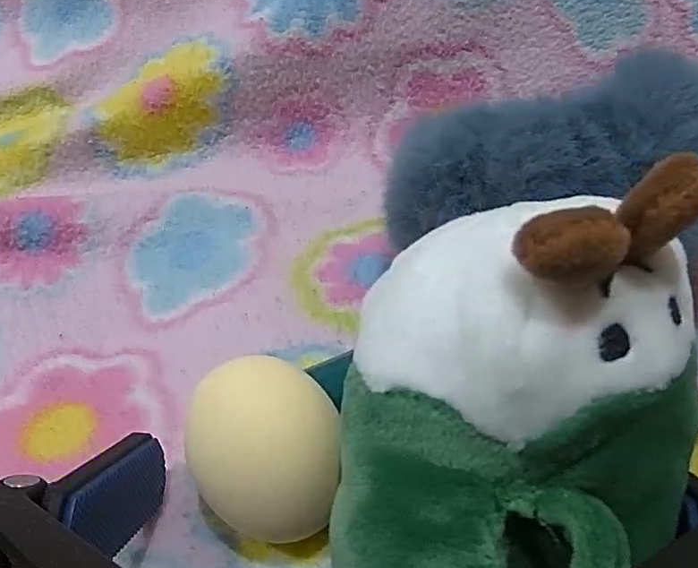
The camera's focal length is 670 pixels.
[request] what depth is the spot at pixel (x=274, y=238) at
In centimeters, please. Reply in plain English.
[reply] From the viewpoint of this photo, the spot at pixel (x=274, y=238) is 22.4 centimeters away.
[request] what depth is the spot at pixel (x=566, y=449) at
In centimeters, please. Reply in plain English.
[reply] From the viewpoint of this photo, the spot at pixel (x=566, y=449) is 8.5 centimeters away.
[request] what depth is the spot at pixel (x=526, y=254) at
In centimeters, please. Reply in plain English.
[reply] From the viewpoint of this photo, the spot at pixel (x=526, y=254) is 8.2 centimeters away.
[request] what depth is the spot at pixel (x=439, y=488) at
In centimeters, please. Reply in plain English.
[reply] From the viewpoint of this photo, the spot at pixel (x=439, y=488) is 8.9 centimeters away.
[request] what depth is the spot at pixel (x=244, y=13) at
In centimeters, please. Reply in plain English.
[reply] From the viewpoint of this photo, the spot at pixel (x=244, y=13) is 25.8 centimeters away.
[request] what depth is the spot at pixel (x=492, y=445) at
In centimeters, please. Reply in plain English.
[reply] From the viewpoint of this photo, the spot at pixel (x=492, y=445) is 8.6 centimeters away.
